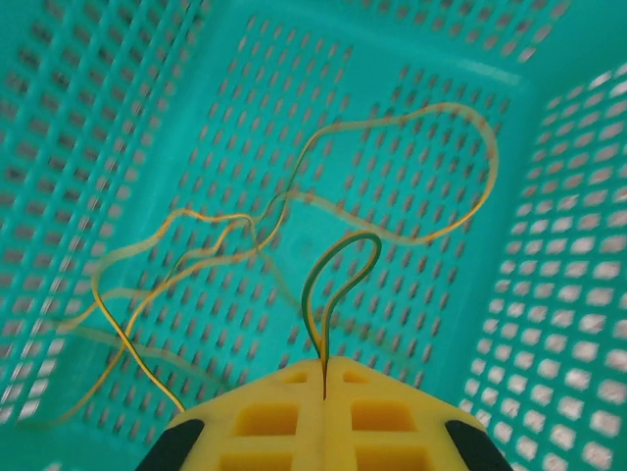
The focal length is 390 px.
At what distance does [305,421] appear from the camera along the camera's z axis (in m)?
0.06

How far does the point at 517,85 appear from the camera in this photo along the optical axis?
0.737 feet

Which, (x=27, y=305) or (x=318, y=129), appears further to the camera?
(x=318, y=129)

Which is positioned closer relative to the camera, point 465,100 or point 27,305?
point 27,305

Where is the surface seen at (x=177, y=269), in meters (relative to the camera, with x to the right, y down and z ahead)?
(-0.078, 0.018, 0.212)

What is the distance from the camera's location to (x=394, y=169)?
22.0 centimetres

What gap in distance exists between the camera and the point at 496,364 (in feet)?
0.59

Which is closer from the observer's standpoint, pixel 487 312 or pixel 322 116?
pixel 487 312

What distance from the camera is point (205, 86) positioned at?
22.7cm

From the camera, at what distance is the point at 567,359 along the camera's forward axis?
14.5 centimetres

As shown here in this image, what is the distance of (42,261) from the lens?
0.17 meters

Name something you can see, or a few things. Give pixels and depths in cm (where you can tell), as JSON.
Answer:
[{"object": "teal basket", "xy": [568, 323], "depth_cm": 15.0}, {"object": "looped strand", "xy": [356, 236]}]

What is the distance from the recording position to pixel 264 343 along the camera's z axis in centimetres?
20.7

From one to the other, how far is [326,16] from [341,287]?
16.2 centimetres

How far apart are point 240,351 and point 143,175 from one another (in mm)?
111

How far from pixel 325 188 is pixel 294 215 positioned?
23 millimetres

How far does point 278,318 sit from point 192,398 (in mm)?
62

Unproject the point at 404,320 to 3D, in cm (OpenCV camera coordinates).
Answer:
(4.6, 4.5, 20.8)
